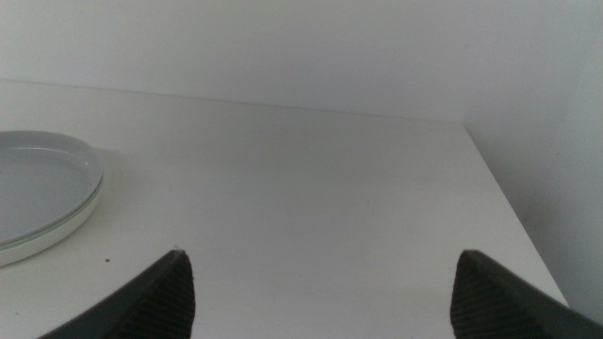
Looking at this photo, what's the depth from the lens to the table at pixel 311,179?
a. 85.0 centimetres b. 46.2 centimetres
b
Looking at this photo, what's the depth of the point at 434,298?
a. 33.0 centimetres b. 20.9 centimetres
a
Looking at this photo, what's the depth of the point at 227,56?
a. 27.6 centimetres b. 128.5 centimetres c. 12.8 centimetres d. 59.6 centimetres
d
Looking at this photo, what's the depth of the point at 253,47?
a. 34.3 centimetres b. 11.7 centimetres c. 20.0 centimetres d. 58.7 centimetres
d
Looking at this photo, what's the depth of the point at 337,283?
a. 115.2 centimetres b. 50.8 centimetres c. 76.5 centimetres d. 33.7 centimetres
d
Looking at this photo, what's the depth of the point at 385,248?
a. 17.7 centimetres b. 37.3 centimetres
b
